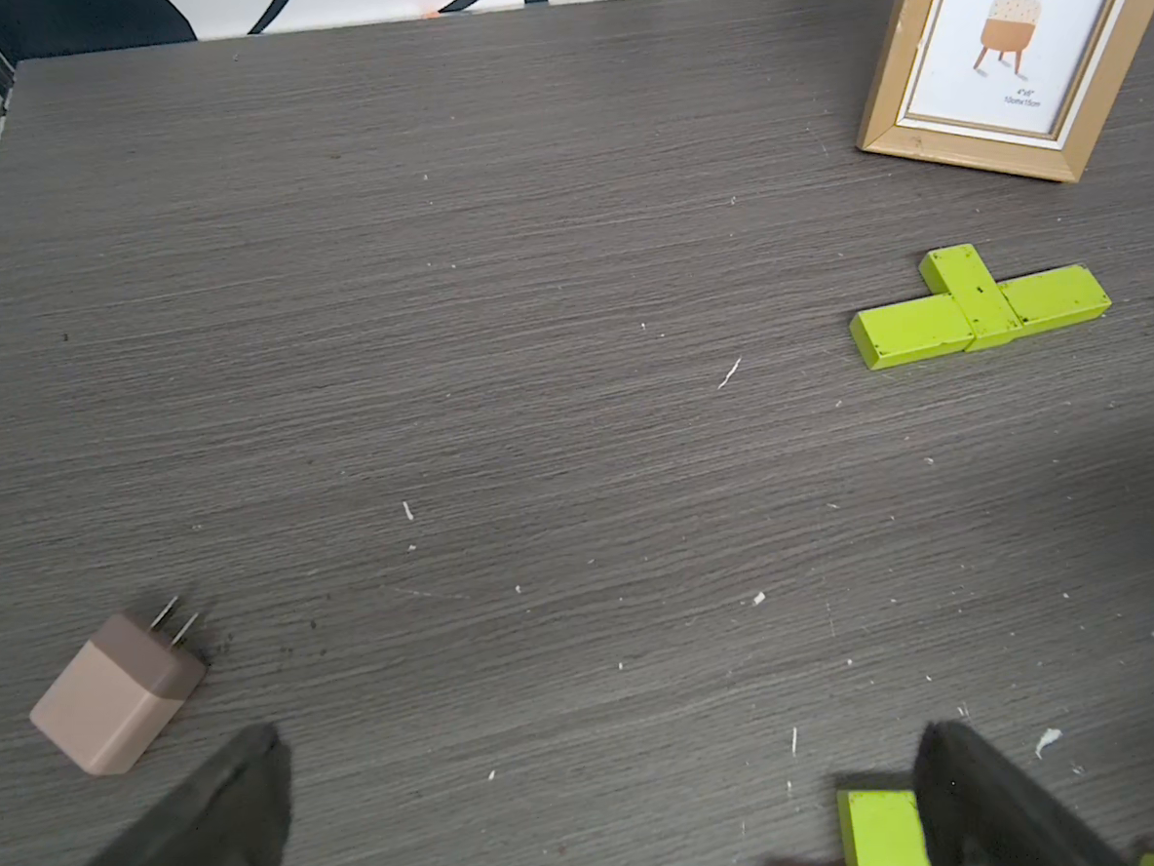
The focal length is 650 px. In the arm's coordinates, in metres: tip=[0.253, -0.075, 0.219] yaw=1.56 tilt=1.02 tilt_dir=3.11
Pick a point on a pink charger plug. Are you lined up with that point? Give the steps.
Pink charger plug: at (114, 704)
Going straight down, the gripper lands at: (580, 802)
Offset right in the image ≈ -0.186 m
Offset up in the image ≈ 0.032 m
Image right, in the arm's axes = (cos(yaw), sin(yaw)) = (cos(1.56), sin(1.56)) = (0.011, 1.000)
Image up, in the arm's axes = (-sin(yaw), cos(yaw)) = (-1.000, 0.011)
Move = offset right · image right + offset up · image up = -0.186 · (0.011, 1.000) + 0.032 · (-1.000, 0.011) = (-0.034, -0.186) m
Target = tip + move = (0.253, -0.075) + (-0.034, -0.186) = (0.219, -0.261) m
Distance to move = √((-0.034)² + (-0.186)²) = 0.189 m
Lined up (within 0.02 m)? 0.189 ≥ 0.02, so no
